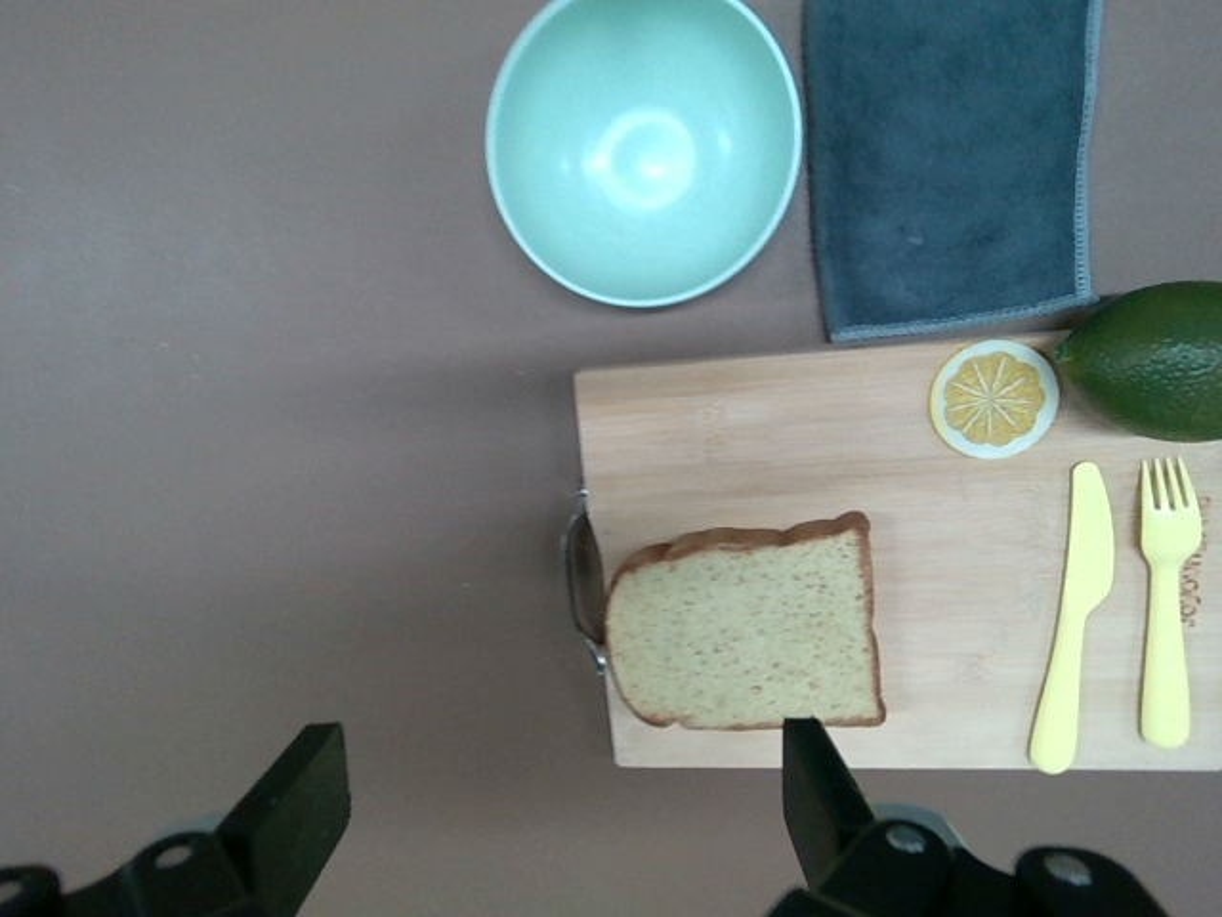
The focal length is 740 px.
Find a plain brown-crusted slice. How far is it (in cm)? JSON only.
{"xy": [739, 629], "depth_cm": 39.0}
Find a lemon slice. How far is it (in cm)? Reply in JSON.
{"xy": [995, 396], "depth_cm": 35.4}
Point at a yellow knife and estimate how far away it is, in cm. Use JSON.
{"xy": [1093, 539], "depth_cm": 36.7}
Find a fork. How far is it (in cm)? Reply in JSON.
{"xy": [1169, 501], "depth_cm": 35.4}
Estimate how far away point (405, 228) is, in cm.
38.6
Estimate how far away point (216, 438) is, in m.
0.432
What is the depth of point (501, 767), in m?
0.463
